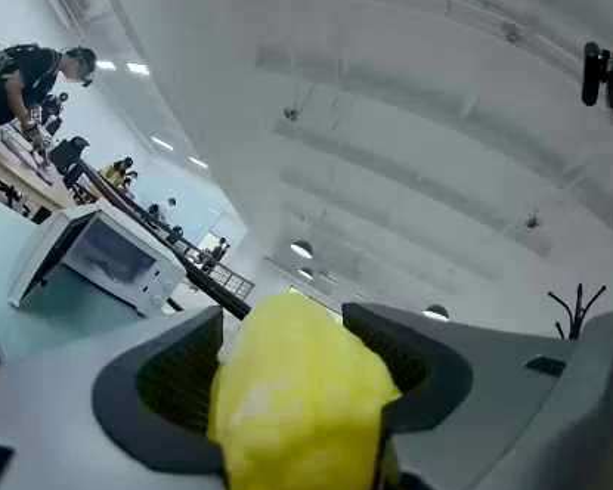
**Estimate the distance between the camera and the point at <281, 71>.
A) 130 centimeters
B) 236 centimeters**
B)

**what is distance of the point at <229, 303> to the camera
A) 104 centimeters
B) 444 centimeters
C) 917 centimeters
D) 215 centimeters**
A)

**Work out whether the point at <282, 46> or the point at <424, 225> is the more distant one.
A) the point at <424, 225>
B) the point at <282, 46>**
A)

